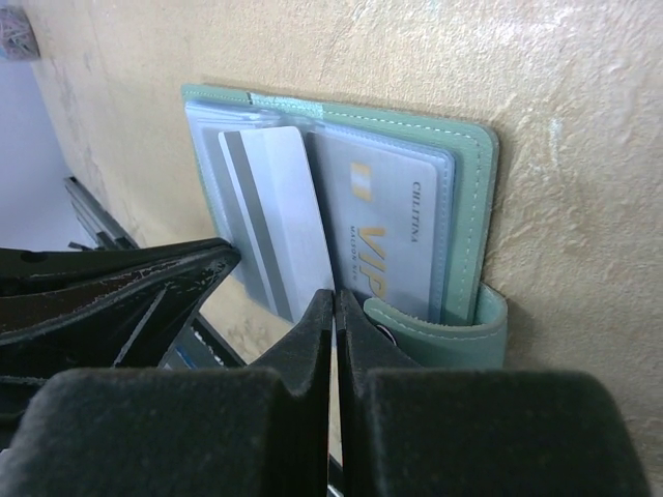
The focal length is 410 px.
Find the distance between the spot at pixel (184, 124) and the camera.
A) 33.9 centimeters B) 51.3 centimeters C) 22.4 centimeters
C) 22.4 centimeters
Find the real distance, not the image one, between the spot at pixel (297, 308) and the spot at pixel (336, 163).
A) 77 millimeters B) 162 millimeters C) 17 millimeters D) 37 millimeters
A) 77 millimeters
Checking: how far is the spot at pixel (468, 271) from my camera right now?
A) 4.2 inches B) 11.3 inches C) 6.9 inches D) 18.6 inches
A) 4.2 inches
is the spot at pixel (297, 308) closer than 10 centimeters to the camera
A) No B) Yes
A) No
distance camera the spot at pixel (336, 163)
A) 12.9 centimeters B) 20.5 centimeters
A) 12.9 centimeters
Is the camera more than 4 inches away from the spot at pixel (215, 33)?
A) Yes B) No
A) Yes
